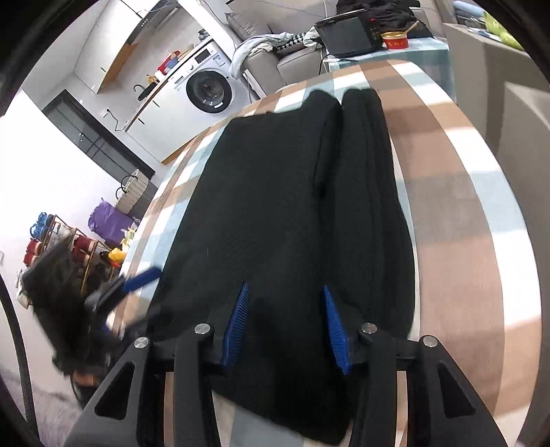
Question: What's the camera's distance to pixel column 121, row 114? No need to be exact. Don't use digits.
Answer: one hundred ninety-six centimetres

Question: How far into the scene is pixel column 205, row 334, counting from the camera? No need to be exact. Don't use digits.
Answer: seven centimetres

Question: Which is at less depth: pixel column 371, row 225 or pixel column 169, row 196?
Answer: pixel column 371, row 225

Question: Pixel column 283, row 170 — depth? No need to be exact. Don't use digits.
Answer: twenty-one centimetres

